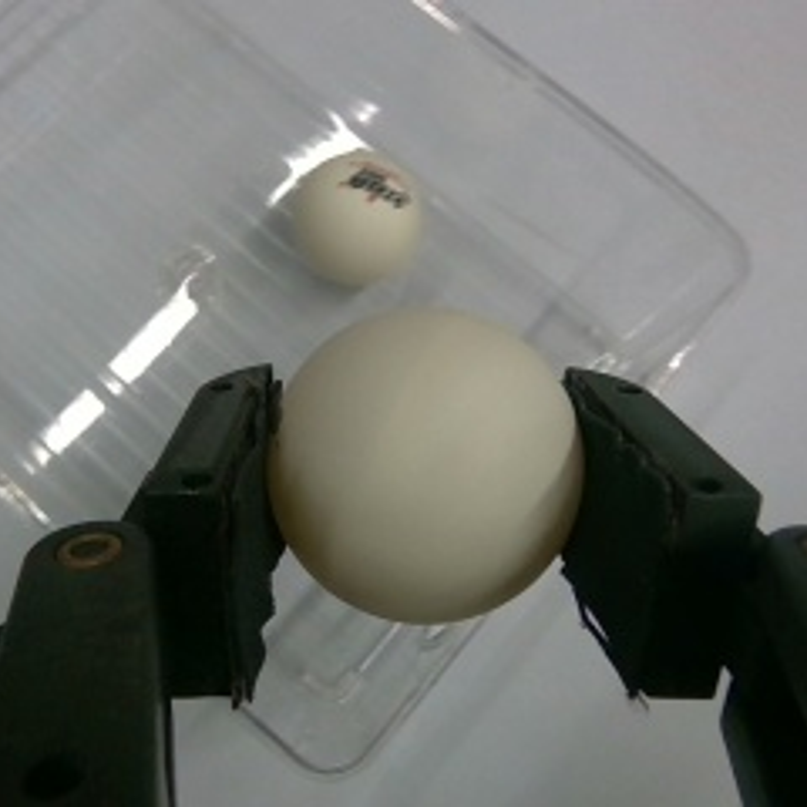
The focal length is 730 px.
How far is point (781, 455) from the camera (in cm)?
24.4
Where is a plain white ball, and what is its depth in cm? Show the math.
Position in the image: (358, 203)
Edges: (356, 152), (356, 284)
Size in the image = 284 - 152 = 132 px
Actual size ≈ 3.7 cm
Distance from the camera = focal length · actual size / size in the image = 730 · 3.7 / 132 = 20.5 cm
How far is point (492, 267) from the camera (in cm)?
25.2
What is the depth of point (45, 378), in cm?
24.0
